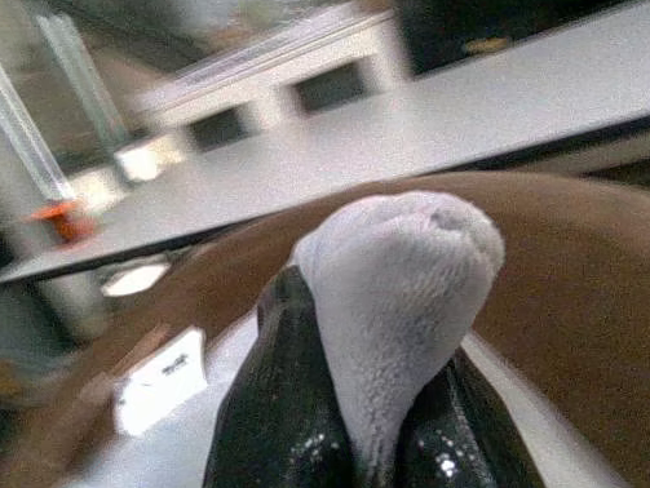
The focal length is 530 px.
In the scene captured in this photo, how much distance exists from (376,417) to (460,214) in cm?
2.6

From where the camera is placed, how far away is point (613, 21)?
36.46 inches

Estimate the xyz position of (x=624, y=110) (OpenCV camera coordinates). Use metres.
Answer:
(0.328, -0.146, 0.586)

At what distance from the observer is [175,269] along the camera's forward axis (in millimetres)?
694

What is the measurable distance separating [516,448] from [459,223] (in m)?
0.026

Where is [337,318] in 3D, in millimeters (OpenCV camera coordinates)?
(2, 9, 64)

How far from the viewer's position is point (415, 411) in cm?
6.1

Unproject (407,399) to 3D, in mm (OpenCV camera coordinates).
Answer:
(9, 18, 60)

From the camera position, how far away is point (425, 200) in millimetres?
67

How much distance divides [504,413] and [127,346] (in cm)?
63.5

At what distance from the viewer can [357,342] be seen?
6.1cm

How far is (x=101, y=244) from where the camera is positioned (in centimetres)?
94.9

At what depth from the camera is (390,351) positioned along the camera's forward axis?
0.196 feet

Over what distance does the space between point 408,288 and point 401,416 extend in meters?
0.015

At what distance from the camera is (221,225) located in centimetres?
77.8

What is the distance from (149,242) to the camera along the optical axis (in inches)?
32.97

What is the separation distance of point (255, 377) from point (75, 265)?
953 mm
